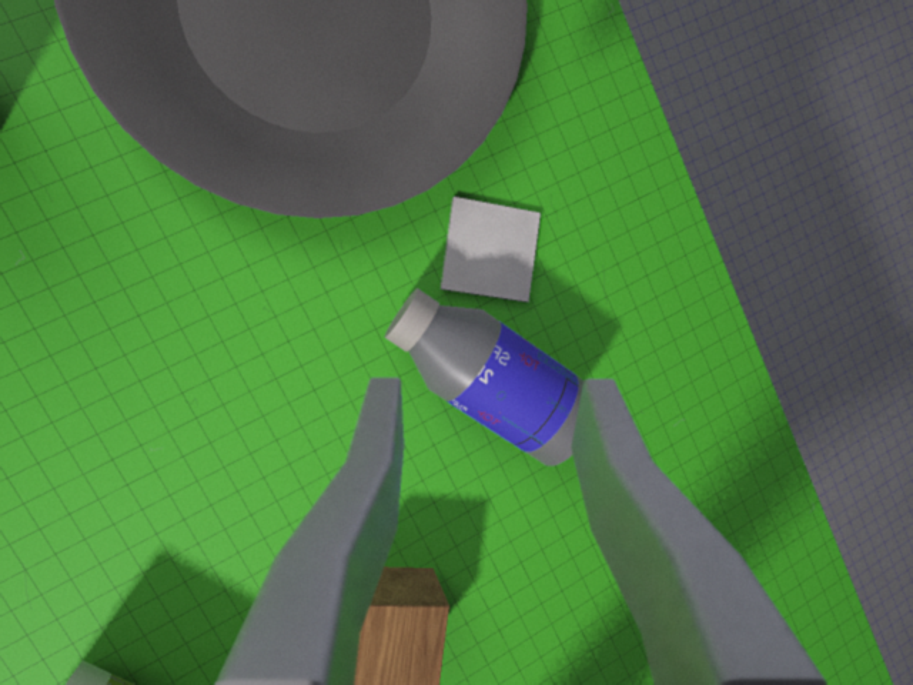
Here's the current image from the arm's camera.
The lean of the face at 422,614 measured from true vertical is 89 deg.
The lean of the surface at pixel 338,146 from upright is 70 deg.
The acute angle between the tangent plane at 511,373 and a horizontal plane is 9 deg.
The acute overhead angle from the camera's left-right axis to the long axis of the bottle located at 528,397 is 34 deg.
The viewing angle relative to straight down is 13 deg.
